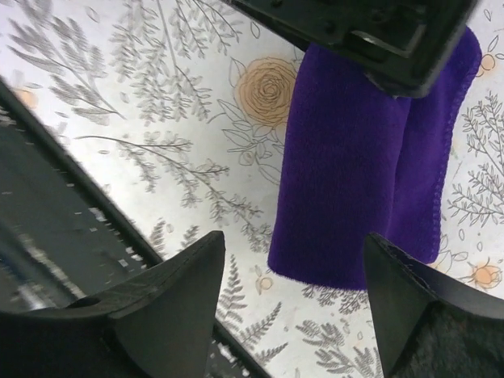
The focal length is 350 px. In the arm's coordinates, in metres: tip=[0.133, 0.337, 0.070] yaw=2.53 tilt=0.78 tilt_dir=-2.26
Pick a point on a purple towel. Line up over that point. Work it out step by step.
Purple towel: at (368, 139)
Where the gripper would land: (289, 228)
Offset right in the image ≈ 0.038 m
Offset up in the image ≈ 0.044 m
Image right, in the arm's axes = (cos(yaw), sin(yaw)) = (cos(2.53), sin(2.53)) = (-0.819, 0.574)
Image up, in the arm's axes = (-sin(yaw), cos(yaw)) = (-0.574, -0.819)
Move = offset right * image right + offset up * image up = 0.038 * (-0.819, 0.574) + 0.044 * (-0.574, -0.819) = (-0.056, -0.014) m
Goal = tip + move = (0.133, 0.337) + (-0.056, -0.014) = (0.077, 0.323) m
Length of the move = sqrt((-0.056)^2 + (-0.014)^2) = 0.058 m
Lined up before moving (within 0.02 m)? 0.058 >= 0.02, so no
